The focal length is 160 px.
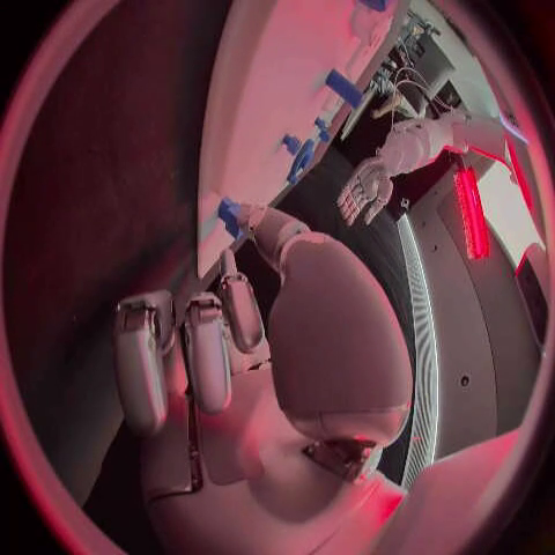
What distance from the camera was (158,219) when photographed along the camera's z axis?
79 mm

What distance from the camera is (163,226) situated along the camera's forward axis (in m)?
0.086

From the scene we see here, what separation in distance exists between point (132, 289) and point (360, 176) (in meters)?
0.501

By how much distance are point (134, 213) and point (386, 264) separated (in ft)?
6.001

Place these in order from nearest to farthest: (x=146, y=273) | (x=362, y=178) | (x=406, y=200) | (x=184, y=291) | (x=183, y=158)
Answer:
1. (x=183, y=158)
2. (x=146, y=273)
3. (x=184, y=291)
4. (x=362, y=178)
5. (x=406, y=200)

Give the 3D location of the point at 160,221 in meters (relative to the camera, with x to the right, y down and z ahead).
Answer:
(-0.070, -0.028, 0.081)

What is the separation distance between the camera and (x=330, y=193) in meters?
1.360

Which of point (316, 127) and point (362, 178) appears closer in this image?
point (316, 127)

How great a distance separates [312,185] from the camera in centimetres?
126.2

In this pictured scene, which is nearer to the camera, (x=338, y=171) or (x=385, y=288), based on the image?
(x=385, y=288)

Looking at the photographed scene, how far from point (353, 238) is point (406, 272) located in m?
1.190

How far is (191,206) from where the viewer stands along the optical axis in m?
0.101

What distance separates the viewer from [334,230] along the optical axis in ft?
3.690

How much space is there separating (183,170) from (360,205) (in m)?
0.455

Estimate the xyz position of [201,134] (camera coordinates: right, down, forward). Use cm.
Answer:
(-3.9, -6.4, 6.9)

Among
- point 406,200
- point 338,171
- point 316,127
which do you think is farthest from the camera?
point 406,200

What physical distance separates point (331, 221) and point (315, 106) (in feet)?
3.626

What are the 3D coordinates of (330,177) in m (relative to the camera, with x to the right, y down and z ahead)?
(0.637, -0.886, 1.530)

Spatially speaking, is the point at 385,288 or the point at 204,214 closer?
the point at 204,214

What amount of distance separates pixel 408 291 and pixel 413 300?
4.14 inches

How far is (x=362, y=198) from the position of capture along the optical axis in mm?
387

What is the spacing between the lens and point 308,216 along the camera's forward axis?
103.3 centimetres

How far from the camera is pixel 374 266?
1.219 metres
